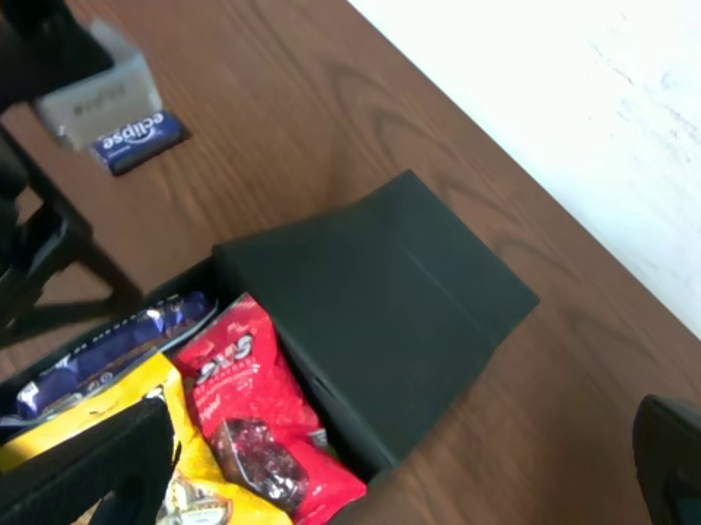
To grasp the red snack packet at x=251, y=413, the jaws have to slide left.
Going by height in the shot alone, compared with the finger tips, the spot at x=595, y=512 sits lower.
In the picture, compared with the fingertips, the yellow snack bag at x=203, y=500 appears lower.
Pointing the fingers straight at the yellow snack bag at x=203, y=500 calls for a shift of 4.5 inches left and 6.8 inches down.
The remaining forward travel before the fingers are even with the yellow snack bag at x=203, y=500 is 4.8 inches.
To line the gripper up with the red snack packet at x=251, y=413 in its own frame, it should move 3.8 inches left and 6.0 inches down.
